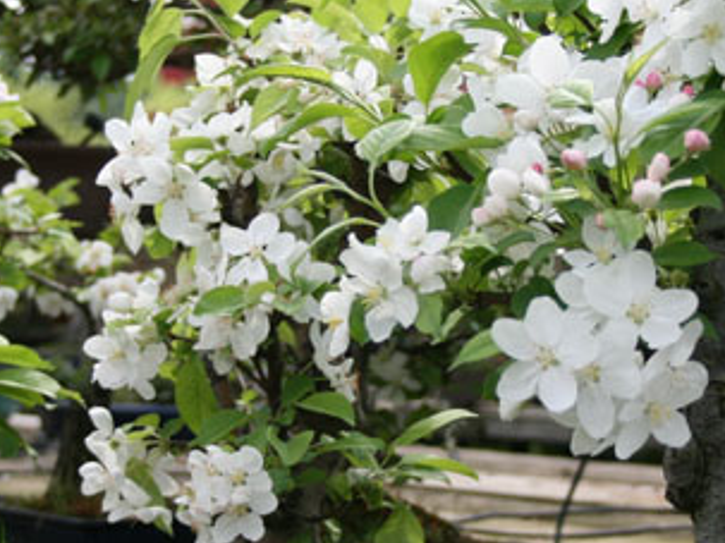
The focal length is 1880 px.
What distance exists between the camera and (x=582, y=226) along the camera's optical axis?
4.37 ft

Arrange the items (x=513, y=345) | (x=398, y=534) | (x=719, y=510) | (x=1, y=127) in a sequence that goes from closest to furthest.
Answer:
(x=513, y=345), (x=719, y=510), (x=398, y=534), (x=1, y=127)

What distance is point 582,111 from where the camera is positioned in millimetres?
1390

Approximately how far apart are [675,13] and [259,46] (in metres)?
0.65

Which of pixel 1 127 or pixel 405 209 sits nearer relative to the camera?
pixel 405 209

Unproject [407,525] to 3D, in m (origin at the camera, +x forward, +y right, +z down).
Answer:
(1.83, 0.04, 0.25)

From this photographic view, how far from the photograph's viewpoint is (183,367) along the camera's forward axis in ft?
6.07

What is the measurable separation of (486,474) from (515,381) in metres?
4.19

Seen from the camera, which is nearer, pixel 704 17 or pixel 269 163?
pixel 704 17

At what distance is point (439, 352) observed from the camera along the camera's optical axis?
3129 mm

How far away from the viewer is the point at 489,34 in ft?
5.41

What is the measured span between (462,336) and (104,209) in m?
1.49

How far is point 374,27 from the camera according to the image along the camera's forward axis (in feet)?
6.31

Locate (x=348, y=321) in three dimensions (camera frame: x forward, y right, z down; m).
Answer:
(1.56, -0.01, 0.04)

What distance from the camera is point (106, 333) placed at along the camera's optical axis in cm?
186

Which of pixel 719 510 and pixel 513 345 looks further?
pixel 719 510

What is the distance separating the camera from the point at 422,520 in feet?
9.23

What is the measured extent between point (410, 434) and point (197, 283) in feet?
0.84

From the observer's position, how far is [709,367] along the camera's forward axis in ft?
5.02

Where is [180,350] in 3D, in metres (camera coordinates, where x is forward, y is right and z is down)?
(1.86, -0.18, 0.08)

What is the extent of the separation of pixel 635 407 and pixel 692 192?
171mm

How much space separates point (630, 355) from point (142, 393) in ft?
2.37

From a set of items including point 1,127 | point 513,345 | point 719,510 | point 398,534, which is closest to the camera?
point 513,345
